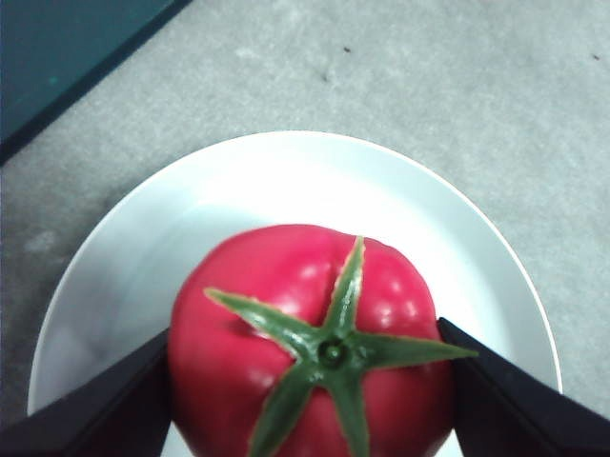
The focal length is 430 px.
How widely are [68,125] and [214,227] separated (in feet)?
0.256

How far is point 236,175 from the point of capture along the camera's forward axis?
183 millimetres

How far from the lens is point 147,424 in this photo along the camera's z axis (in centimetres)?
9.7

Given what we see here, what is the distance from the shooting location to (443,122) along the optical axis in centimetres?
23.0

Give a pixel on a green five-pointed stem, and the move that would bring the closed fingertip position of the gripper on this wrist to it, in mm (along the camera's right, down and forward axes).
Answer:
(331, 351), offset (3, -1, -21)

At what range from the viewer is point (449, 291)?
0.628 feet

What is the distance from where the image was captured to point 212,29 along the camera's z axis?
221 mm

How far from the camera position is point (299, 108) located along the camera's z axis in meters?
0.214

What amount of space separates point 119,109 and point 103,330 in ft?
0.325

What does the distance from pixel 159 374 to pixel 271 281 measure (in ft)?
0.111

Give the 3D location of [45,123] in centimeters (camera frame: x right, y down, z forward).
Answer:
(-11.2, -4.4, 18.2)

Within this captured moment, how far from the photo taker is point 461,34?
25.7cm

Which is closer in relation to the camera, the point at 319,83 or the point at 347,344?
the point at 347,344

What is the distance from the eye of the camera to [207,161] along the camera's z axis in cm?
17.5

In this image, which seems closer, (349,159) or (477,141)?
(349,159)

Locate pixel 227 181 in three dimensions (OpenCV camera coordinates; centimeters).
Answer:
(-3.6, -2.0, 18.1)

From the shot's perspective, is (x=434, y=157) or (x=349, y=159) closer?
(x=349, y=159)

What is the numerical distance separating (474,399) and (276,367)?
0.045 metres
